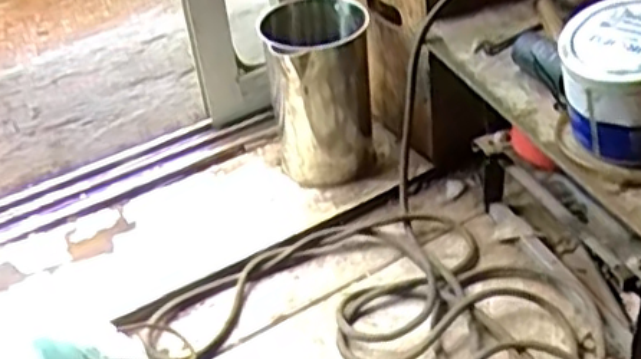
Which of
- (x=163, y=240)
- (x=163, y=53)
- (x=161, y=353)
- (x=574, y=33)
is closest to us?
(x=574, y=33)

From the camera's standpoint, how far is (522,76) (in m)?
0.86

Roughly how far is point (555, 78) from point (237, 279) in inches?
16.44

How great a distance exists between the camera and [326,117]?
41.56 inches

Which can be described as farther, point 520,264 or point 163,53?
point 163,53

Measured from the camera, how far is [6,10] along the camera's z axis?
1.35 metres

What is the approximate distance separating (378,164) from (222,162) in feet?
0.69

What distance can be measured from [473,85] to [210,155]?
416 mm

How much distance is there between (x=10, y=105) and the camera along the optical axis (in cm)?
120.2

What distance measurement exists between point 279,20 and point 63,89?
1.214 ft

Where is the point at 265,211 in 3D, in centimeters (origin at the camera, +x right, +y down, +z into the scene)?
(-6.8, 4.0, 104.2)

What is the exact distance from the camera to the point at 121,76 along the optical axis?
124.4 cm

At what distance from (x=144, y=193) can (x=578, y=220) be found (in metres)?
0.54

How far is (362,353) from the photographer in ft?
2.83

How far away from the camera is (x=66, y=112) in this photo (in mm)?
1193

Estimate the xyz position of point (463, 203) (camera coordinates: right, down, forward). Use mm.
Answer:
(179, 30, 1040)

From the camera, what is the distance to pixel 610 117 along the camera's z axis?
699 mm

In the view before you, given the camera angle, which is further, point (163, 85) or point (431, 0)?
point (163, 85)

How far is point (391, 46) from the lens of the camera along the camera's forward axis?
3.518ft

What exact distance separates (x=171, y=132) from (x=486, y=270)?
48.2cm

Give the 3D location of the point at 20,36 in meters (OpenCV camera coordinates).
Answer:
(-0.461, -0.220, 1.317)

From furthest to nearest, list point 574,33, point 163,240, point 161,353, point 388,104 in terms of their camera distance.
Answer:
1. point 388,104
2. point 163,240
3. point 161,353
4. point 574,33

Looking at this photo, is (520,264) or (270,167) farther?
(270,167)
